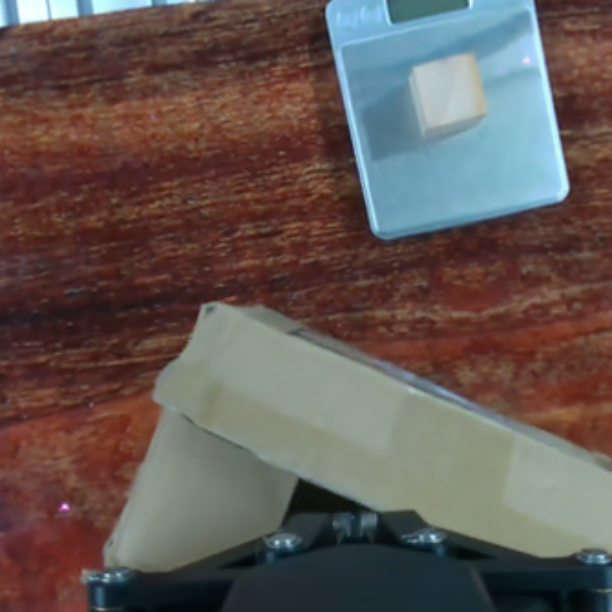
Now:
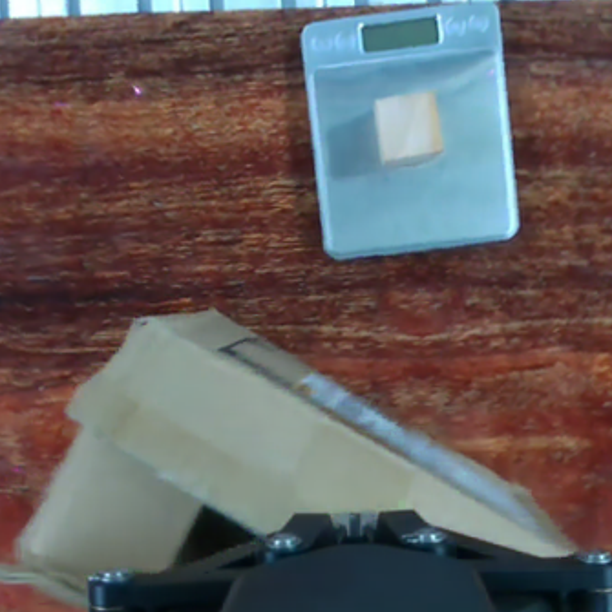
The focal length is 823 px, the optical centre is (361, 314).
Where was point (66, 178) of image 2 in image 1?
[94, 184]
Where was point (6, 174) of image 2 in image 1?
[32, 186]
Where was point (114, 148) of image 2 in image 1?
[141, 149]
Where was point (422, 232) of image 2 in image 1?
[472, 203]
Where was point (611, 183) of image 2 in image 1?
out of view
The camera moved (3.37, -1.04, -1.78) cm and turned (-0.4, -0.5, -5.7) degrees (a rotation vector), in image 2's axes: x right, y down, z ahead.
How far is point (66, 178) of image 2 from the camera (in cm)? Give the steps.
In image 1: (94, 184)
Lens distortion: small
With the camera's turn undone = (94, 184) rotated by (0.4, 0.5, 5.7) degrees = (116, 153)
Parallax in x = 116 - 66 = 50 px
Pixels from centre = 116 - 361 = -245 px
Depth = (focal length * move right - pixels from centre * move ahead) / parallax = (823 * 3.37 - (-245) * (-1.78)) / 50 = (2773.51 - 436.1) / 50 = 2337.41 / 50 = 46.7 cm
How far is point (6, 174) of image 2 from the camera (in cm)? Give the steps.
In image 1: (32, 186)
Lens distortion: small
With the camera's turn undone = (32, 186) rotated by (0.4, 0.5, 5.7) degrees = (54, 149)
Parallax in x = 54 - 6 = 48 px
Pixels from centre = 54 - 361 = -307 px
Depth = (focal length * move right - pixels from centre * move ahead) / parallax = (823 * 3.37 - (-307) * (-1.78)) / 48 = (2773.51 - 546.46) / 48 = 2227.05 / 48 = 46.4 cm
